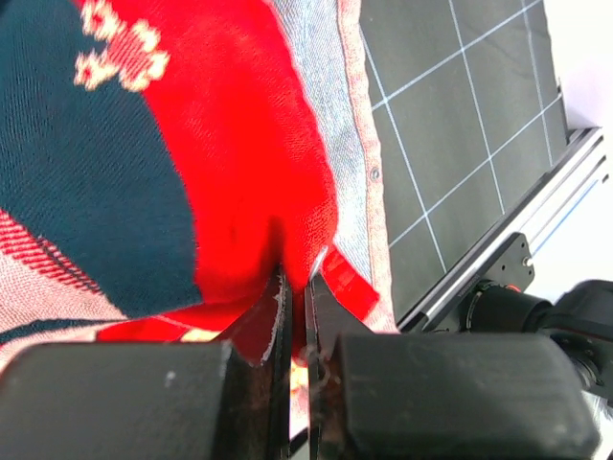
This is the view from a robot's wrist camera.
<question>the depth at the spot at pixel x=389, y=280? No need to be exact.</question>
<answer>327mm</answer>
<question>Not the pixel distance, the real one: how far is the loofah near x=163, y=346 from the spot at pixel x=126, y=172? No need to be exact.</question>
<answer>Not found</answer>
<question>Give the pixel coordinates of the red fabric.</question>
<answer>x=260, y=163</answer>
